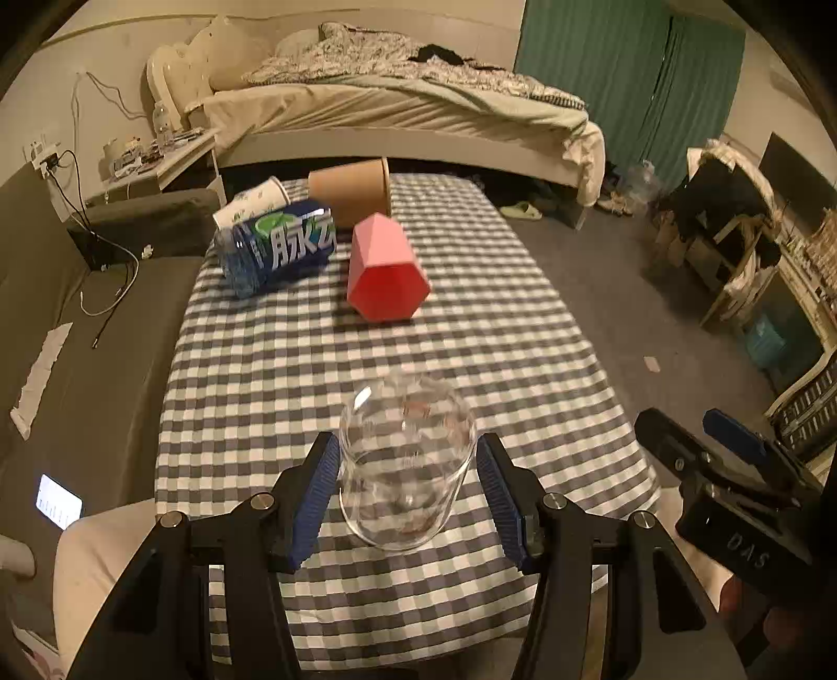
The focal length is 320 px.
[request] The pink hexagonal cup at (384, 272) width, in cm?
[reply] About 6.0 centimeters across.
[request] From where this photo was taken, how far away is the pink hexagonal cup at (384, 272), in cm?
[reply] I'd say 23.7 centimeters.
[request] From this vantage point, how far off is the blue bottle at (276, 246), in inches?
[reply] Depth: 10.0 inches.
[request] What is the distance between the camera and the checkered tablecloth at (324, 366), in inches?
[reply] That's 9.7 inches.
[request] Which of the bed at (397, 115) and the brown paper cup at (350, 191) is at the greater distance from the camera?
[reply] The bed is further.
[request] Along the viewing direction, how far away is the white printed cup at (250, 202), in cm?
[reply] It's roughly 28.1 centimeters from the lens.
